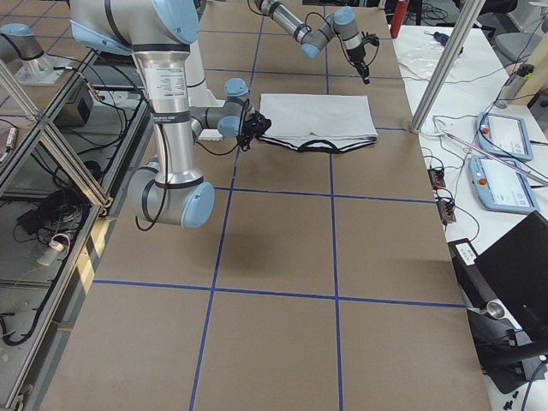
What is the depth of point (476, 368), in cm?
89.3
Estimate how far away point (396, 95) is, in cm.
160.5
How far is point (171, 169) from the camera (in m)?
0.733
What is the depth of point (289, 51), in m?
1.842
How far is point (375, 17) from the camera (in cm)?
207.2
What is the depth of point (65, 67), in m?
1.753
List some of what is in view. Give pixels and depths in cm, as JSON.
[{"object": "red cylinder bottle", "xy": [401, 13], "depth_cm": 199.6}, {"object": "aluminium frame post", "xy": [471, 14], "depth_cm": 101.3}, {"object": "black laptop", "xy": [504, 289], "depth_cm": 93.7}]
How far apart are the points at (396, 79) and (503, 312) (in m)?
1.205
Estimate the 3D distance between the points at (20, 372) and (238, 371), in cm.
132.7
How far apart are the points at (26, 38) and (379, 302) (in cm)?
200.5
